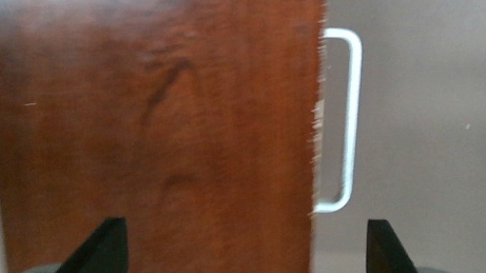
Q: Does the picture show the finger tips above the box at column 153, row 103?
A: No.
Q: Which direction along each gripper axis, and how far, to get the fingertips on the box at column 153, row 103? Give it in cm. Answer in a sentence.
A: Measured from the fingertips in the gripper frame, the box lies 7.8 cm left, 3.7 cm up and 14.2 cm forward.
